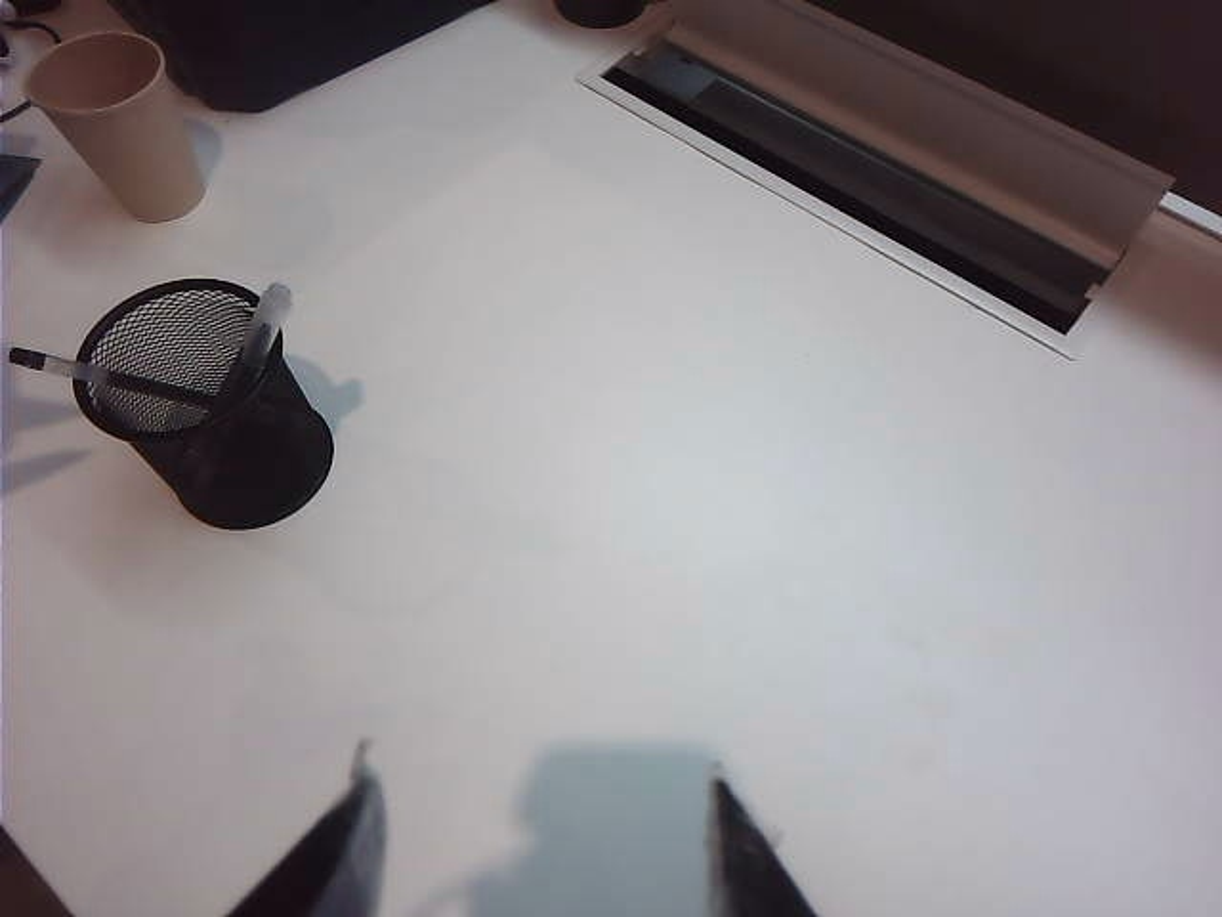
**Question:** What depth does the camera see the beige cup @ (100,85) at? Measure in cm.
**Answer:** 52.9cm

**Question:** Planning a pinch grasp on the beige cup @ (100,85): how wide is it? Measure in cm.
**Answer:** 6.7cm

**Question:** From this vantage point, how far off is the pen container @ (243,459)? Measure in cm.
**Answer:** 40.7cm

